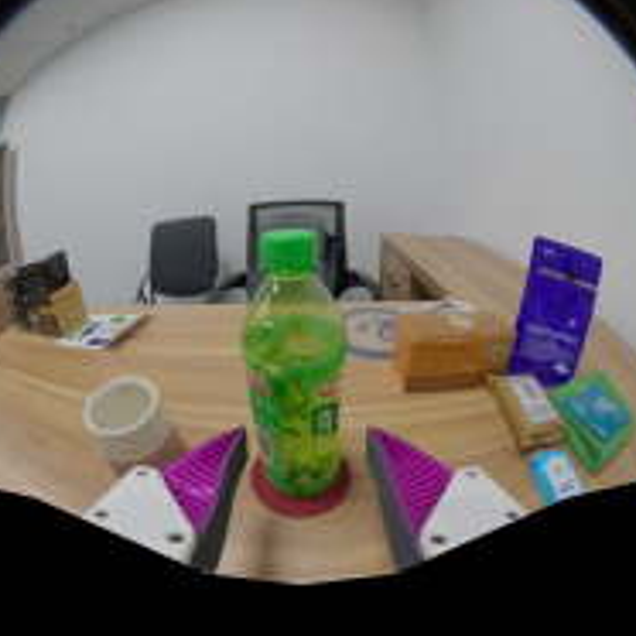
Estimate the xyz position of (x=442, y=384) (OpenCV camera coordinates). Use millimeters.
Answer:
(149, 79, 328)

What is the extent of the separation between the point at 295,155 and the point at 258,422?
152.4 centimetres

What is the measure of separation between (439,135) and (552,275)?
1511 millimetres

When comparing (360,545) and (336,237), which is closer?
(360,545)

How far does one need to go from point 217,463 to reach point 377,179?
5.325 feet

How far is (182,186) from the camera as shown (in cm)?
140.8

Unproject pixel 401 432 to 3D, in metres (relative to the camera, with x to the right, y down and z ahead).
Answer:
(0.087, 0.117, 0.282)

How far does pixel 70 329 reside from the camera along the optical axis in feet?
1.491

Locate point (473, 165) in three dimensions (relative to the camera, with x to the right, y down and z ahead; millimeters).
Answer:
(759, -723, 1153)

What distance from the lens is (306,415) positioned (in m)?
0.160

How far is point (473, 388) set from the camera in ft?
1.090

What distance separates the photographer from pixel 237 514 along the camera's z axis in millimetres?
198

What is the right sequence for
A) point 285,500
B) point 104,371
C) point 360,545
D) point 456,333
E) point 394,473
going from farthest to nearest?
point 104,371 > point 456,333 > point 285,500 > point 360,545 > point 394,473

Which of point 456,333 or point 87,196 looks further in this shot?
point 87,196

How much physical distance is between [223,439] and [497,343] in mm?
320

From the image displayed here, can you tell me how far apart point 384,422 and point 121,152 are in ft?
6.253

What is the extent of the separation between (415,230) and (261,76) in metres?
1.233

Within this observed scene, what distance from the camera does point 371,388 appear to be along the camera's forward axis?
0.349 meters

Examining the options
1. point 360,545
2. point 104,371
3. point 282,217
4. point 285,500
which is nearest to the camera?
point 360,545

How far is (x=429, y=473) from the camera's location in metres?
0.097

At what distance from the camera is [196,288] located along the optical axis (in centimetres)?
132.5

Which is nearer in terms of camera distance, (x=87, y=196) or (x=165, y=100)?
(x=165, y=100)

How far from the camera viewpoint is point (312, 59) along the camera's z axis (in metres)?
1.156
